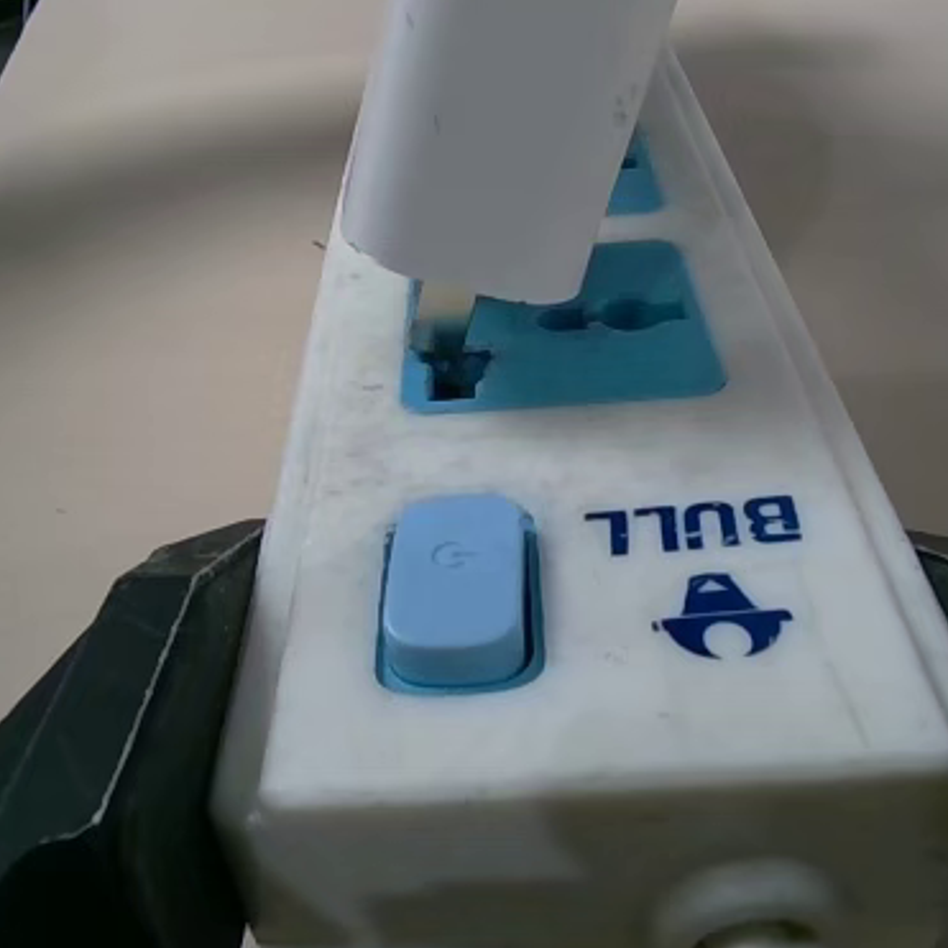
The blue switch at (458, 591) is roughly 1.0 centimetres across.
